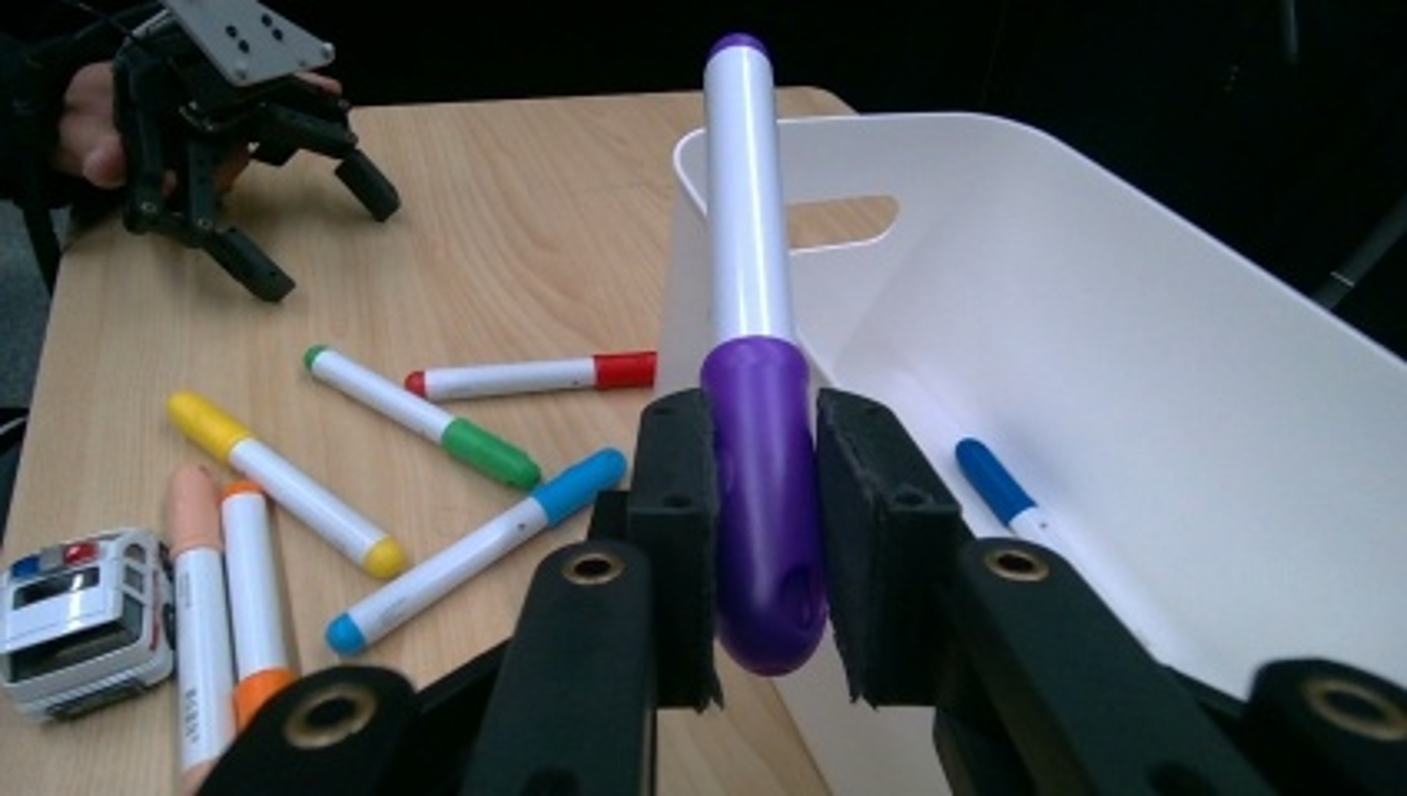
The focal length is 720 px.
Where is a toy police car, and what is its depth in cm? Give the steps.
Location: (81, 615)
Edge pixels: (77, 543), (90, 708)
Size in pixels = √((90 - 77)² + (708 - 543)²) = 166 px
True size ≈ 5.2 cm
Depth = focal length · true size / size in pixels = 720 · 5.2 / 166 = 22.6 cm
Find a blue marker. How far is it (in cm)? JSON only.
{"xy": [997, 485], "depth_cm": 33.9}
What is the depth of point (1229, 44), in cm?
127.0
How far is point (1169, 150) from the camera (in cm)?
145.1
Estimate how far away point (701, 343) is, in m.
0.248
